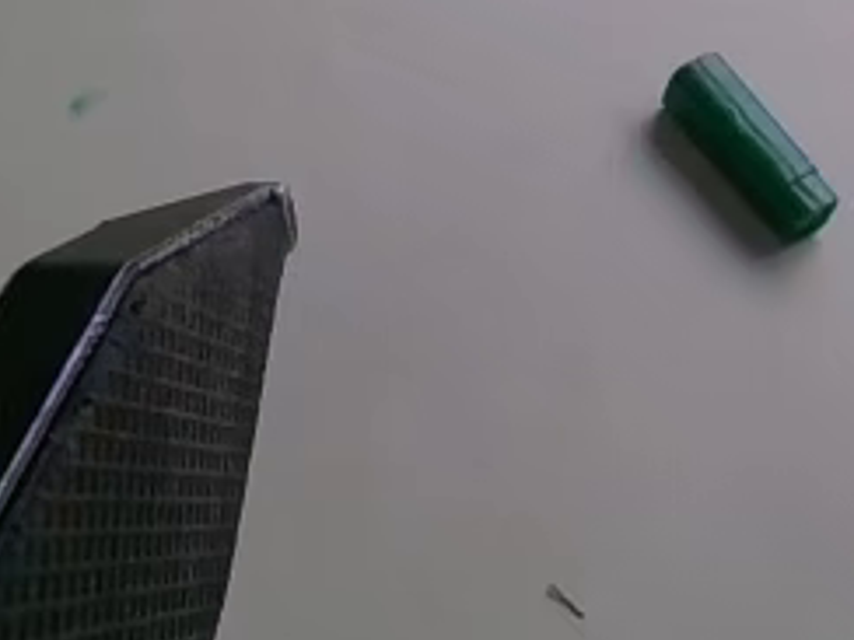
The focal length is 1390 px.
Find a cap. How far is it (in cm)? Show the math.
Position in the image: (743, 145)
Edge pixels: (678, 70), (821, 227)
Size in the image = √((821 − 678)² + (227 − 70)²) = 212 px
Actual size ≈ 3.4 cm
Depth = focal length × actual size / size in the image = 1390 × 3.4 / 212 = 22.3 cm
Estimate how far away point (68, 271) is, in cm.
7.6
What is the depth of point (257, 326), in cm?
9.6
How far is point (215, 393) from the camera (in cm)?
8.7
